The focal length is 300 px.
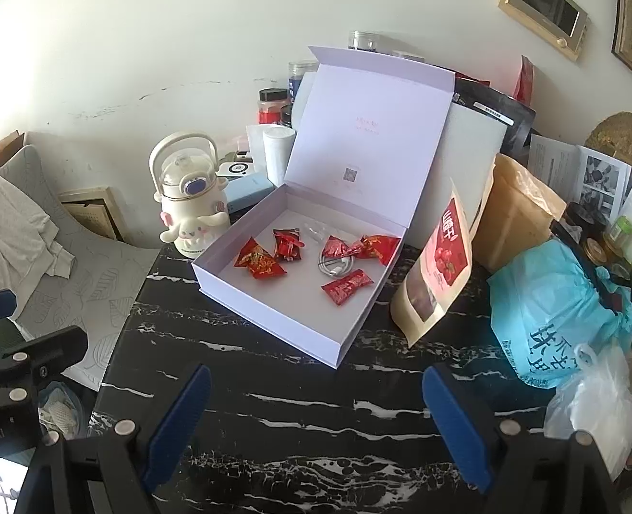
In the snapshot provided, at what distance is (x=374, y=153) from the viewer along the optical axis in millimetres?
411

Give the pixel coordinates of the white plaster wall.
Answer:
(54, 46)

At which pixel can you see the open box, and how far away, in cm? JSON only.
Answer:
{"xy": [270, 311], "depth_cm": 31.7}

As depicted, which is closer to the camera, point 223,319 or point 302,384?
point 302,384

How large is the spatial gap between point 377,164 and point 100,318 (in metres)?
0.779

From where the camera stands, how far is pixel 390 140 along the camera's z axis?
397 millimetres

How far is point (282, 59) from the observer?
1.688 feet

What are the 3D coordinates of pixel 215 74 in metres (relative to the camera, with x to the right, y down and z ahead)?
(-0.220, -0.410, 0.540)

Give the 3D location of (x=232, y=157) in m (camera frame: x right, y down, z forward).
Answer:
(-0.197, -0.239, 0.655)

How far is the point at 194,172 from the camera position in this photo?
332mm

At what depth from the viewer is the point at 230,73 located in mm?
538

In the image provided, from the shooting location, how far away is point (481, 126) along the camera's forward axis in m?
0.344

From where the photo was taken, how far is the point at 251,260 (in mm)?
401

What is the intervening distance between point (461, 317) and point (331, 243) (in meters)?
0.219

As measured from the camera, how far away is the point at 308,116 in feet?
1.449

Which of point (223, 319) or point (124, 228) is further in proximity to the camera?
point (124, 228)

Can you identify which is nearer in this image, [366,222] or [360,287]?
[360,287]

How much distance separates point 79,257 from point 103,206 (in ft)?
0.605

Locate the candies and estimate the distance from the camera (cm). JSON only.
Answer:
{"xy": [347, 287], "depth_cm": 39.6}

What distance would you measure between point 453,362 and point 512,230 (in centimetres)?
20.9
